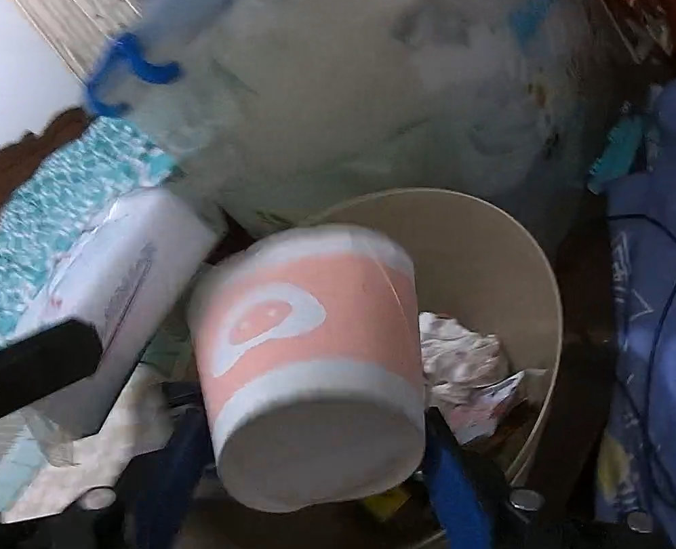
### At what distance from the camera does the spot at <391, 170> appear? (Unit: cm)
~29 cm

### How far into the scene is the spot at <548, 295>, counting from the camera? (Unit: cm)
~16 cm

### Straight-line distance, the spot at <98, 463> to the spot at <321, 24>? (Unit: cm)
~29 cm

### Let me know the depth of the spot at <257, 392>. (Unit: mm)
~89 mm

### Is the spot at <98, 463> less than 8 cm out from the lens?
No

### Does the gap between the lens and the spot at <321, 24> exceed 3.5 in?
Yes

